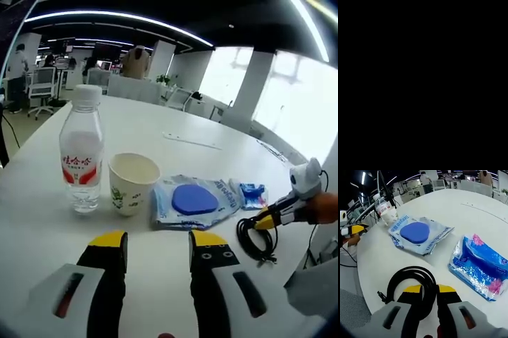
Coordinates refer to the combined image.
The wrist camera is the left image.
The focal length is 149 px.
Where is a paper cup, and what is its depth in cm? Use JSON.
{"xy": [133, 183], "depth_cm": 17.8}
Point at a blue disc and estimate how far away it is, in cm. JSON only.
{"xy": [193, 201], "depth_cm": 28.5}
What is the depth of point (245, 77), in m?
2.443
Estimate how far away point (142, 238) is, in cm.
20.2
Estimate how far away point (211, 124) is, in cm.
106.3
